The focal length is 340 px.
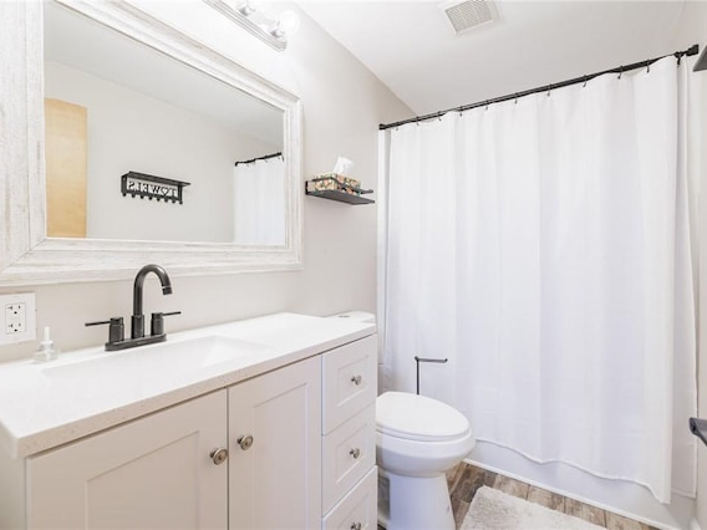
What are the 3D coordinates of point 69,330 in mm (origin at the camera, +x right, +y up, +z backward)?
(-783, -180, -970)

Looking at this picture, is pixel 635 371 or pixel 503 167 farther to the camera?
pixel 503 167

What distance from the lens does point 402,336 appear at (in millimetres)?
2235

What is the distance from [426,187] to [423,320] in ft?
2.77

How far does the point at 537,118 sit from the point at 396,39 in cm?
88

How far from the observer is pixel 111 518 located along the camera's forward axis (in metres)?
0.59

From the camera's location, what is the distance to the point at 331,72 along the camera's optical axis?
1874 millimetres

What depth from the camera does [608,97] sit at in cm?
159

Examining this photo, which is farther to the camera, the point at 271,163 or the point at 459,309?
the point at 459,309

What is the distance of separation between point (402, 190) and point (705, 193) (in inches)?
56.6

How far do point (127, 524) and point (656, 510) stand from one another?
2.14 metres

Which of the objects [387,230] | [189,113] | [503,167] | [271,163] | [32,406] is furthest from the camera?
[387,230]

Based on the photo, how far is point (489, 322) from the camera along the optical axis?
193 cm

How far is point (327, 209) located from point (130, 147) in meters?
0.95

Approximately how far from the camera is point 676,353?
146cm

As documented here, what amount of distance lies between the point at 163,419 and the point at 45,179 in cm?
74

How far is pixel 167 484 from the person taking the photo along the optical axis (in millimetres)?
657

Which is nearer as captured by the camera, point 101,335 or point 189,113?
point 101,335

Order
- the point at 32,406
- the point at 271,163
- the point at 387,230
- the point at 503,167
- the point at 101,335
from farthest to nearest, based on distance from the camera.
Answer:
the point at 387,230 > the point at 503,167 > the point at 271,163 > the point at 101,335 > the point at 32,406

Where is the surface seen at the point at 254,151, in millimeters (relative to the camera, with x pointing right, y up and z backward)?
(-421, 489, -1481)

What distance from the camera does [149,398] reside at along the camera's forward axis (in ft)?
2.06

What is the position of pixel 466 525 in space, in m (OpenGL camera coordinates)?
(0.53, -1.21, -1.58)

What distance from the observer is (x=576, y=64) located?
6.78 ft
